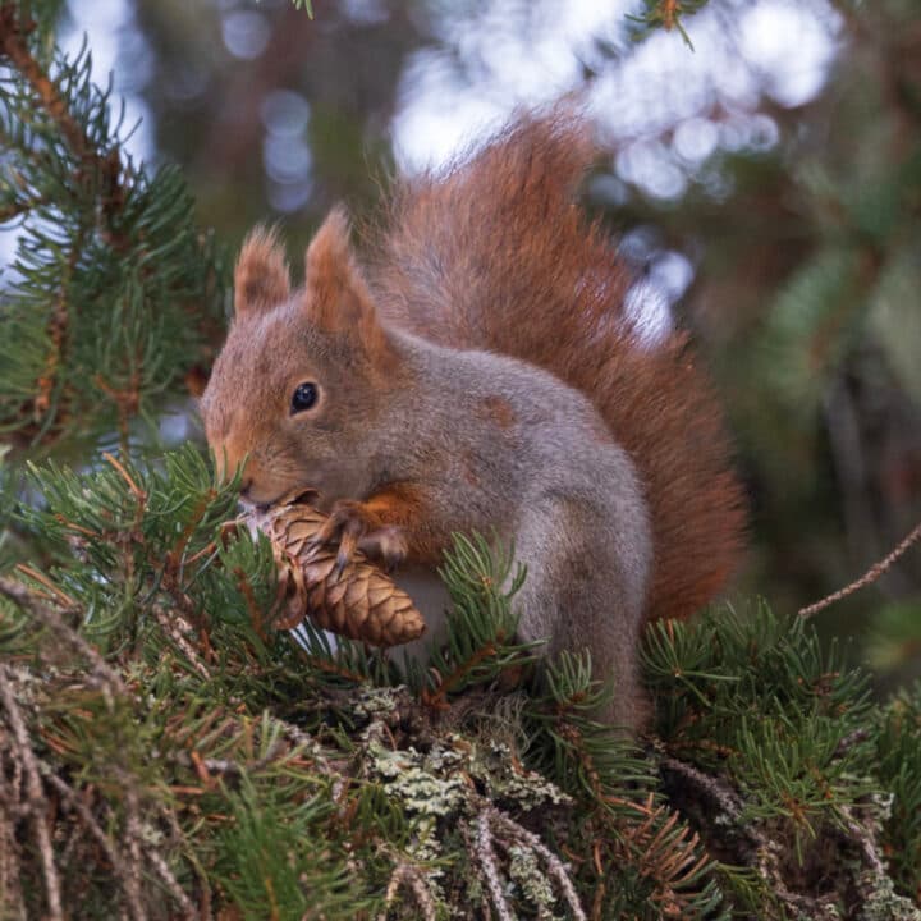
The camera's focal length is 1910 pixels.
> For my depth test, please say which of the pine cone at (331, 590) and the squirrel at (488, 399) is the farther object.
(A) the squirrel
(B) the pine cone
A
> At what distance from the camera does pixel (803, 320) appear?
(A) 143mm
(B) 702mm
(C) 244mm
(D) 414mm
B
> Can you tell how far pixel (696, 269) is from the camera?
(A) 207mm
(B) 1681mm
(C) 416mm
(D) 836mm
D
> is pixel (21, 193) closer than 400mm to the camera
(A) Yes
(B) No
B
> What is the distance between the camera and pixel (729, 228)?
(A) 1321mm
(B) 824mm
B
> Q: distance between the squirrel at (488, 399) and the pine cone at (331, 590)?
(A) 124mm
(B) 75mm
A
> In the actual world, pixel (803, 320) is how far from pixel (21, 193)?
(A) 284mm
(B) 141mm
A
